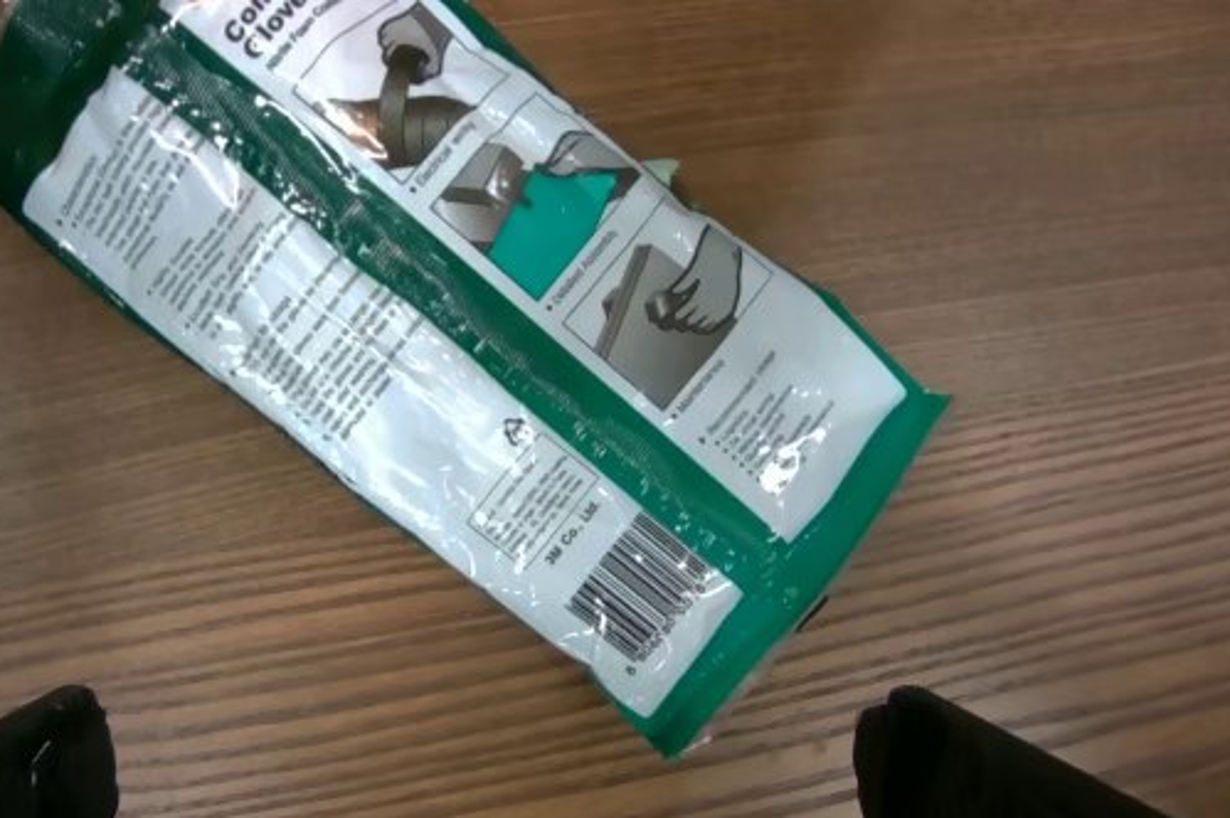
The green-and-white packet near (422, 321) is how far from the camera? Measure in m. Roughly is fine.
0.22 m
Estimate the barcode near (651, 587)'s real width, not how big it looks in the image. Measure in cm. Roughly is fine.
3 cm
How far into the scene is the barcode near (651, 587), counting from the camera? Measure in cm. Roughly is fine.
23 cm
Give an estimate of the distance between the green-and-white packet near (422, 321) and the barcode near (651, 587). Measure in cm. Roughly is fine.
10 cm
